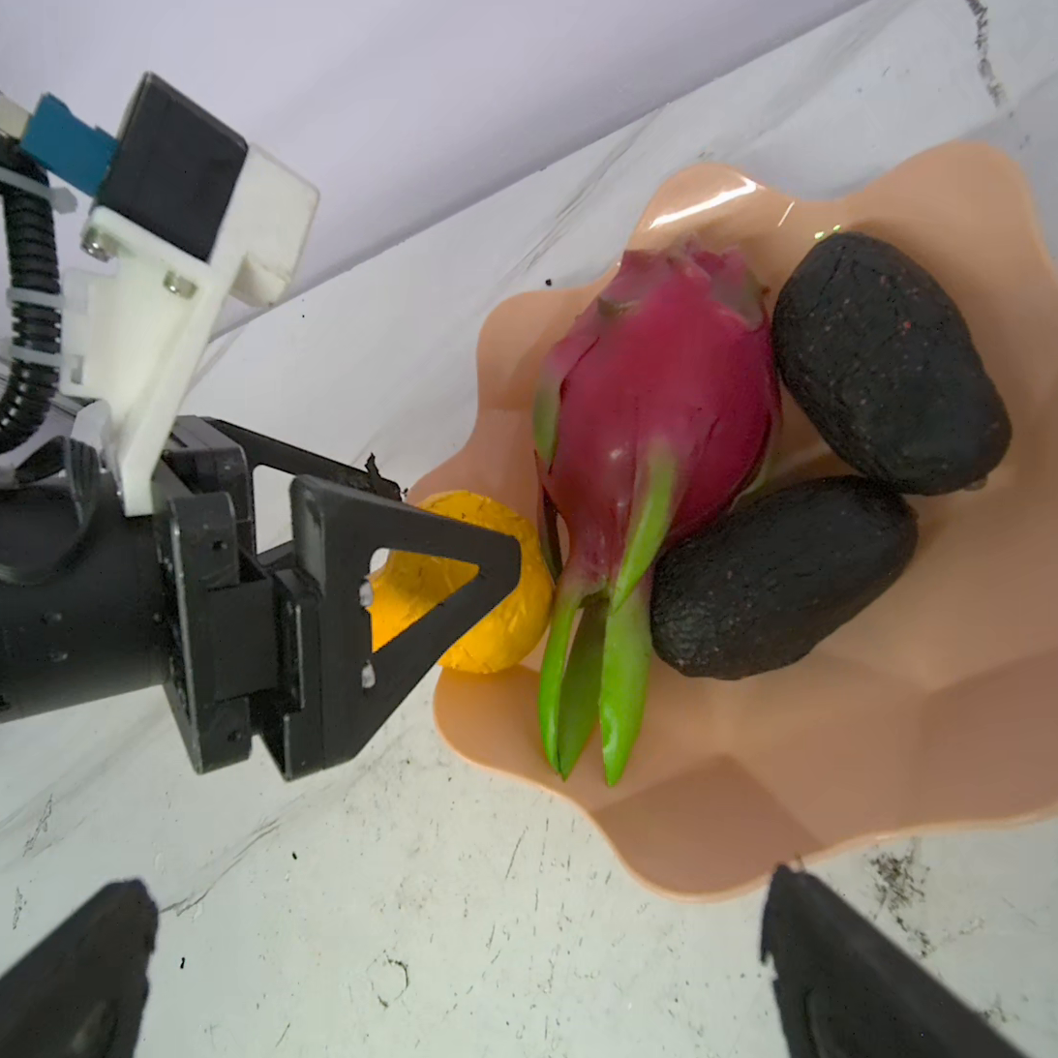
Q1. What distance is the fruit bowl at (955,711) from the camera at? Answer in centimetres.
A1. 18.9 cm

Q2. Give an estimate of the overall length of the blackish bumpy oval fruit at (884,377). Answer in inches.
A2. 3.5 in

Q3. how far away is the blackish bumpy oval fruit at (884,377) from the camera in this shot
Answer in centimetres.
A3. 20.3 cm

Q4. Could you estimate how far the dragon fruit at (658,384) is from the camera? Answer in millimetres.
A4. 222 mm

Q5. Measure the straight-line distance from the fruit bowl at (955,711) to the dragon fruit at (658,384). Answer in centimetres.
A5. 12.7 cm

